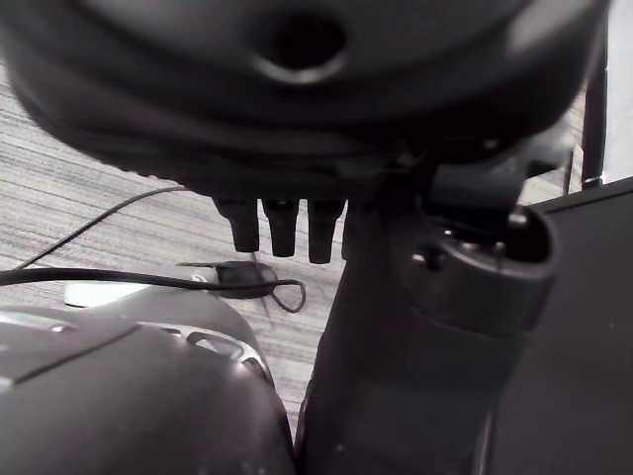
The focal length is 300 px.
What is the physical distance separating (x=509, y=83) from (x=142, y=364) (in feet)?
0.341

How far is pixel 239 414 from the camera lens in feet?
0.282

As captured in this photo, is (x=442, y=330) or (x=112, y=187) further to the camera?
(x=112, y=187)

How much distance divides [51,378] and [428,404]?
86 millimetres

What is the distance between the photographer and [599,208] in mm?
345

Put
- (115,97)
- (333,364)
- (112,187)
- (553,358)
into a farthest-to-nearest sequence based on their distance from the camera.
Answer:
(112,187) → (553,358) → (333,364) → (115,97)

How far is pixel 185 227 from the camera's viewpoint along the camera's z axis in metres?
0.578

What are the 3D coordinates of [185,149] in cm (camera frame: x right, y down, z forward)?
(-2.6, -2.0, 6.0)

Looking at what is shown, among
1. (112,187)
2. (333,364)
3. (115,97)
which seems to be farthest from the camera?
(112,187)

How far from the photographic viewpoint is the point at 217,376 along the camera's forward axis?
95 millimetres

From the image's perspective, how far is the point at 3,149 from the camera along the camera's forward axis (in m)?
0.515

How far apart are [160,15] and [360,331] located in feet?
0.221

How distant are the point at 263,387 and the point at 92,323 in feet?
0.200

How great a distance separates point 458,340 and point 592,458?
1.284 ft

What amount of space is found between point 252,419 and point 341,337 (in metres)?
0.038

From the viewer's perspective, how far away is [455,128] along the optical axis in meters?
0.049

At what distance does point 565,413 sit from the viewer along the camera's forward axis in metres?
0.329

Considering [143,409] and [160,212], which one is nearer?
[143,409]

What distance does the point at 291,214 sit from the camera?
0.407 ft

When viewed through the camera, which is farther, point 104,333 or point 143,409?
point 104,333

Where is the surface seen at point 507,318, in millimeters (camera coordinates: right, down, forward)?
(34, 12, 54)

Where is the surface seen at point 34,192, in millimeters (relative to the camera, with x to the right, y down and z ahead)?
(-502, -99, 526)

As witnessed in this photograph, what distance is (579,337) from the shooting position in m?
0.335
